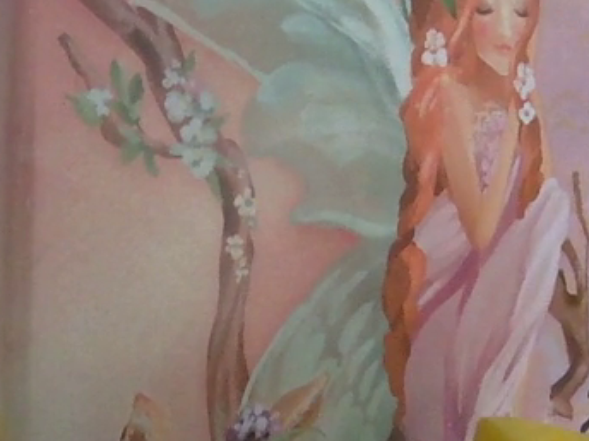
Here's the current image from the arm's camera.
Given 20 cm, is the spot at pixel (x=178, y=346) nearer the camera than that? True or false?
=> true
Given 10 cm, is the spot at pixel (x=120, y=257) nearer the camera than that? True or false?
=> true
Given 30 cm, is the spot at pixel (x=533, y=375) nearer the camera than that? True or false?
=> true
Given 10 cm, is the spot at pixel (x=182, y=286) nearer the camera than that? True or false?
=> true
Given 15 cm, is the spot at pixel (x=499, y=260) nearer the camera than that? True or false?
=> true
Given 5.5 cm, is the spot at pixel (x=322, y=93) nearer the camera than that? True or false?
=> false
